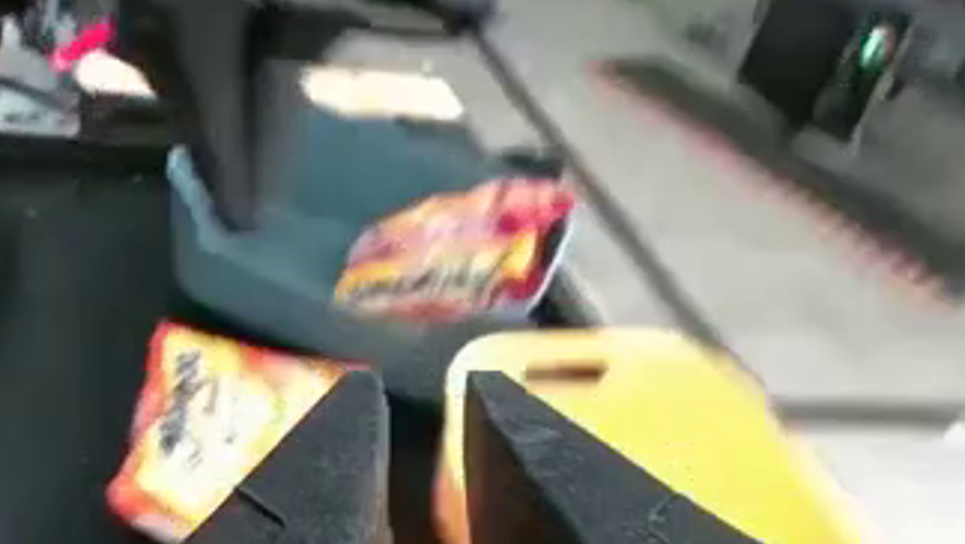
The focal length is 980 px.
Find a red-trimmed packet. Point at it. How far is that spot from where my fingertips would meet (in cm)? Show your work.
Where the fingertips would meet: pixel (449, 421), depth: about 10.9 cm
Red-trimmed packet: pixel (455, 261), depth: about 50.1 cm
Forward = object depth - fingertip depth = 50.1 - 10.9 = 39.2 cm
Right of the fingertips: about 4.1 cm
Down from the fingertips: about -1.5 cm
Distance = sqrt(forward^2 + right^2 + down^2) = sqrt(39.2^2 + 4.1^2 + (-1.5)^2) = 39.4 cm
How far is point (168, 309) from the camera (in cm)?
52.3
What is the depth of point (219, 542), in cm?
6.8
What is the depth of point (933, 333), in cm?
240.3
